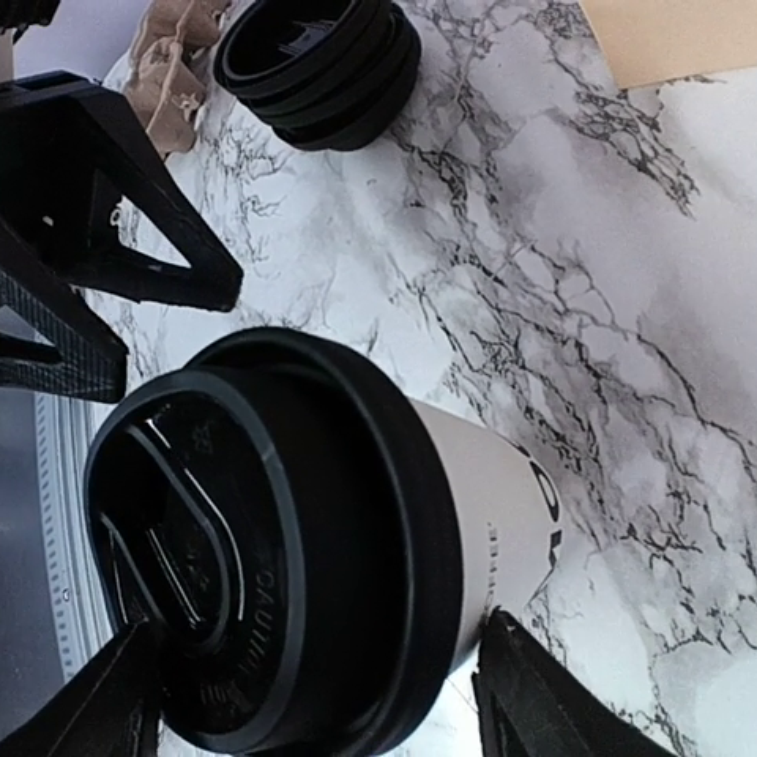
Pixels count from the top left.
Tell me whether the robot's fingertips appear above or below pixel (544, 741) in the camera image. above
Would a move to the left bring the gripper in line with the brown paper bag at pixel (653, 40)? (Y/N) N
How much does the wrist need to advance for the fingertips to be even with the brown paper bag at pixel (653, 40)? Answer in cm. 11.1 centimetres
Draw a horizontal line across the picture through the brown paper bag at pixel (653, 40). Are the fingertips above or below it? below
